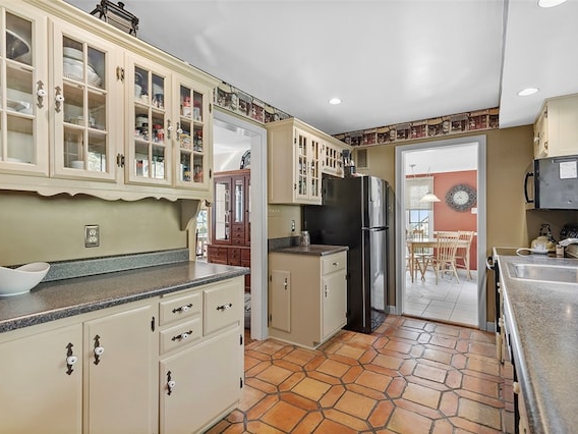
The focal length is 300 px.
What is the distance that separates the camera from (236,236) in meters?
5.08

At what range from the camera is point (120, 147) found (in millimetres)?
1612

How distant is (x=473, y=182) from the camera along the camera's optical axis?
22.4 feet

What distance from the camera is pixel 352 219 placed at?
3.22 m

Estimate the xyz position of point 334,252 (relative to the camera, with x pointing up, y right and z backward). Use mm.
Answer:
(-352, 459, -3017)

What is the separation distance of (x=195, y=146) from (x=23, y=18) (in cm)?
94

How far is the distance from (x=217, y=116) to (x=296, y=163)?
0.88 metres

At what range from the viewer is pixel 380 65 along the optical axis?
7.45ft

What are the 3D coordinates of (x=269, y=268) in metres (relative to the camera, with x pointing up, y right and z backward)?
(-0.53, -0.20, -3.13)

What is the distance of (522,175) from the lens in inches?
123

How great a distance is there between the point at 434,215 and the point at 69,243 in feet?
24.5

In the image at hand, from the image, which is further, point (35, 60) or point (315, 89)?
point (315, 89)

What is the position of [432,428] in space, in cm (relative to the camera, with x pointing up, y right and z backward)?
(-124, 85, -174)

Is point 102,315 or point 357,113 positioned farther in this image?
point 357,113

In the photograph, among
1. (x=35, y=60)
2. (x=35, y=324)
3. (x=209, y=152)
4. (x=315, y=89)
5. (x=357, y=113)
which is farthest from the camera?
(x=357, y=113)

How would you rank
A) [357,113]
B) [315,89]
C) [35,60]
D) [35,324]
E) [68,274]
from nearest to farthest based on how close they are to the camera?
[35,324]
[35,60]
[68,274]
[315,89]
[357,113]

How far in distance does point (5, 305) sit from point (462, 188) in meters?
7.86

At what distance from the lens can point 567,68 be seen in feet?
6.10

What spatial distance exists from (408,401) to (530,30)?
2292mm

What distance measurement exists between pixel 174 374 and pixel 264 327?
65.3 inches

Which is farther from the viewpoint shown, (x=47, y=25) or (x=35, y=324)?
(x=47, y=25)

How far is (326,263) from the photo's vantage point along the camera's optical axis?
2.90 m

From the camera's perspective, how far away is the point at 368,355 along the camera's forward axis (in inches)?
107
